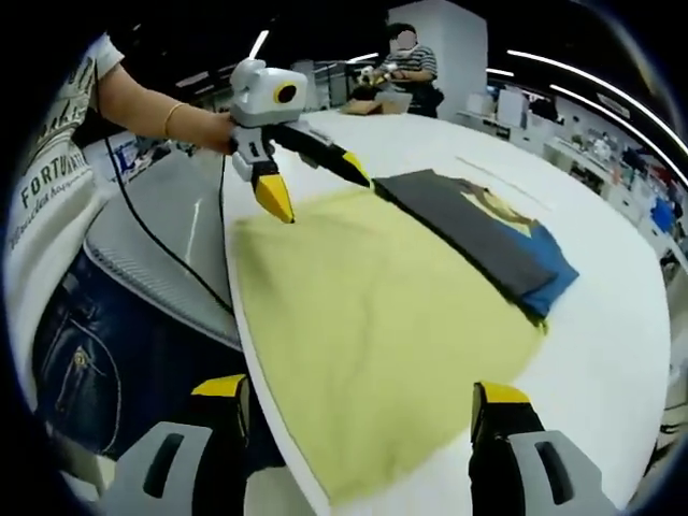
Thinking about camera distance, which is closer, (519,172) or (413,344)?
(413,344)

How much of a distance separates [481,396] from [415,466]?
3.12 inches

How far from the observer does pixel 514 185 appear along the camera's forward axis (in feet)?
1.33

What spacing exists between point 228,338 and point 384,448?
17.0cm

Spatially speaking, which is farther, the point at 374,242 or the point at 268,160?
the point at 374,242

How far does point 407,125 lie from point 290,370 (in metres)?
1.08

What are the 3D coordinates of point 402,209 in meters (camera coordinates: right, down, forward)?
(0.069, -0.099, 0.320)

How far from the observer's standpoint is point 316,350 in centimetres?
17.9

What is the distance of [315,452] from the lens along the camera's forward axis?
122 mm

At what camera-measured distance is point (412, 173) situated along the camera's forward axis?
1.315 ft

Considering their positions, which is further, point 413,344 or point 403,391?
point 413,344

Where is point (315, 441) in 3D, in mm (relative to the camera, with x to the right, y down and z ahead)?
(-28, 115, 128)

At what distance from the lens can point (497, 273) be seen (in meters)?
0.22

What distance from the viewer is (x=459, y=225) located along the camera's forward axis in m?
0.28

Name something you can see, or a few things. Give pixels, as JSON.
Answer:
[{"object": "wide white table", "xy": [613, 323]}]

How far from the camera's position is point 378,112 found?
1.12 m

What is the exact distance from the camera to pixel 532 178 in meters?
0.45

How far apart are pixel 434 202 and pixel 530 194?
0.29 m
